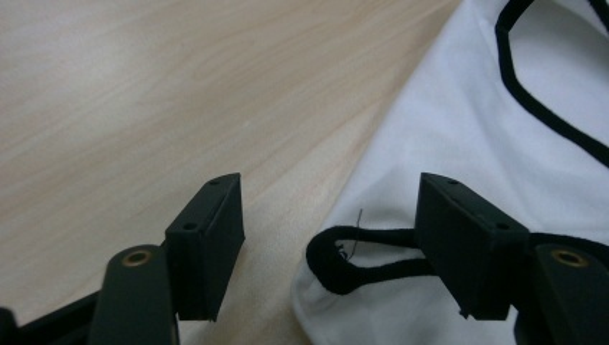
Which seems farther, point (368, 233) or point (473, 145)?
point (473, 145)

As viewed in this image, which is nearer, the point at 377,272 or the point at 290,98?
the point at 377,272

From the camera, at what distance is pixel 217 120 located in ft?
0.429

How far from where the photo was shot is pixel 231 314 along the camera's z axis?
3.87 inches

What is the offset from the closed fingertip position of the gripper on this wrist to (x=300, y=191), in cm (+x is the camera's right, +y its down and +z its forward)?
(-1.1, 0.0, 0.5)

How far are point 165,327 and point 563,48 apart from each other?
224mm

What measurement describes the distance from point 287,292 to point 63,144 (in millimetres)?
103

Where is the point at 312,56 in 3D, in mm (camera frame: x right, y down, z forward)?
(4, -57, 152)

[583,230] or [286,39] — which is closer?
[583,230]

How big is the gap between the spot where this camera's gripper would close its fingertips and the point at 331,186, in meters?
0.008

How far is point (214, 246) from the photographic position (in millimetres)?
71

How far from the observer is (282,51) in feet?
0.498

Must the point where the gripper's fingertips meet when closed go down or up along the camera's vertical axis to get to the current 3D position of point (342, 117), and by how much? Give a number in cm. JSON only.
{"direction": "up", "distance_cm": 3.2}

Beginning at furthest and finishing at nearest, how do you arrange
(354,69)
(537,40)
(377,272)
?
1. (537,40)
2. (354,69)
3. (377,272)

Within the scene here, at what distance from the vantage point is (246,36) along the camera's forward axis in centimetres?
15.4

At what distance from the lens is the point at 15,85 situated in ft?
0.428

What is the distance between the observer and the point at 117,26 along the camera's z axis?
0.494 ft

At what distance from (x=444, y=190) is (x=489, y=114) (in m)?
0.082

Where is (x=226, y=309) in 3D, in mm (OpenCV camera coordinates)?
(-25, 44, 99)

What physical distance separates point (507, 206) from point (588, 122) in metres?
0.069

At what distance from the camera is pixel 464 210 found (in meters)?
0.071

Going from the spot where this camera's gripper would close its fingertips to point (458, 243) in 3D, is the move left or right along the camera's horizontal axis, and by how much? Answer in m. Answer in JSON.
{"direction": "right", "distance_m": 0.026}

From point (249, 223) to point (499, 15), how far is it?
15.7 centimetres

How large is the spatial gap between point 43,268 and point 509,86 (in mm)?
202

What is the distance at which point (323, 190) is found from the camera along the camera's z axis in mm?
120

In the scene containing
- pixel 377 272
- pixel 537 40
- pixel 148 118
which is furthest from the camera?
pixel 537 40

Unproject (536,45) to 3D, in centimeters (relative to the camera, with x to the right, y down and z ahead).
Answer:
(12.7, -7.0, 16.9)
